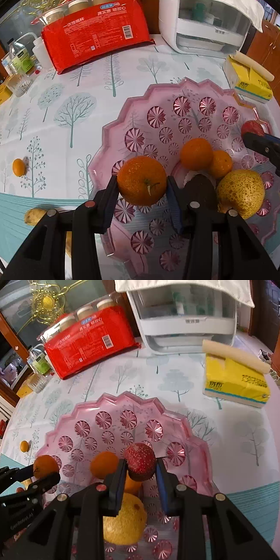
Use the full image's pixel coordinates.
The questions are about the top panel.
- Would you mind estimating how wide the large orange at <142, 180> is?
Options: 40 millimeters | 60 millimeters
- 40 millimeters
